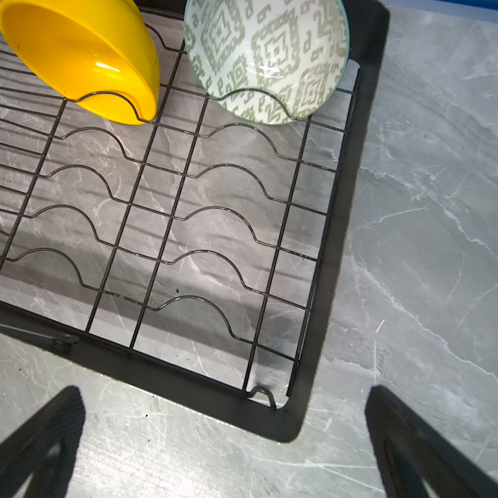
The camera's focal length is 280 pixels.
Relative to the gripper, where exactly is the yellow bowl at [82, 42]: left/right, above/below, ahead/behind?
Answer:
left 0.120 metres; up 0.121 metres; forward 0.220 metres
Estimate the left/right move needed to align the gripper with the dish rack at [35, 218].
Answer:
left 0.177 metres
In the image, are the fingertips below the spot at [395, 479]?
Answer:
no
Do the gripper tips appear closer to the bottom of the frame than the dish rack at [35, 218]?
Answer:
yes
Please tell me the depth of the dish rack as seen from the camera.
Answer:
0.261 metres
